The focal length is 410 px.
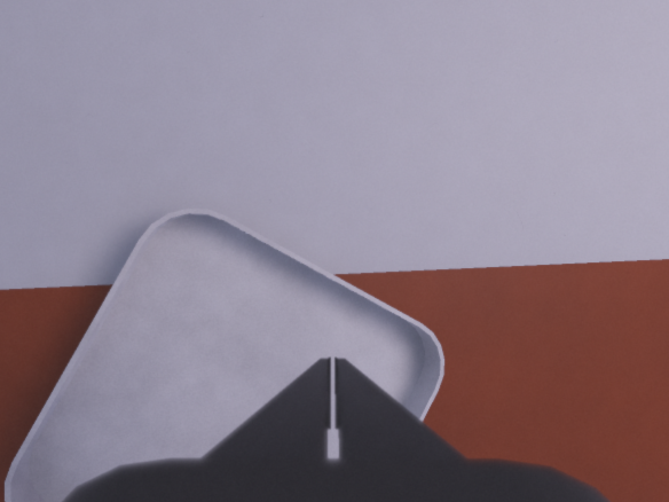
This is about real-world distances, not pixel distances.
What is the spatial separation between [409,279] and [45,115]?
18.4cm

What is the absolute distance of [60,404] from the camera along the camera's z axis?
176mm

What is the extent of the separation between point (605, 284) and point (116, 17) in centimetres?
29.8

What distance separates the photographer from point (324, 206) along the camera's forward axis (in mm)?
207

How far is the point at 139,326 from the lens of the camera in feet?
0.599

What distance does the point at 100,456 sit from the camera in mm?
181

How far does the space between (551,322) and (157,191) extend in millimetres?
229

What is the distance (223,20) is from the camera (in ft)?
0.620

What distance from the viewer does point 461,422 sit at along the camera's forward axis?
0.235 metres

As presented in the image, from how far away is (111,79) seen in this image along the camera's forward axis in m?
0.178

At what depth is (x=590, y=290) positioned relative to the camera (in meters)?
0.254

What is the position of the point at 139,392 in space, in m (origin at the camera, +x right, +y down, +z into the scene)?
(-0.089, 0.064, 0.184)

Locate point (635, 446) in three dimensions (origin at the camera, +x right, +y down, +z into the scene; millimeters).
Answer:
(196, 128, 272)

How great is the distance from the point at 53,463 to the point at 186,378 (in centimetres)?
6.5

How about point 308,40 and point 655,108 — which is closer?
point 308,40

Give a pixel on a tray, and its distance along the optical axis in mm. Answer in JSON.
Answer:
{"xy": [209, 353], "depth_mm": 192}
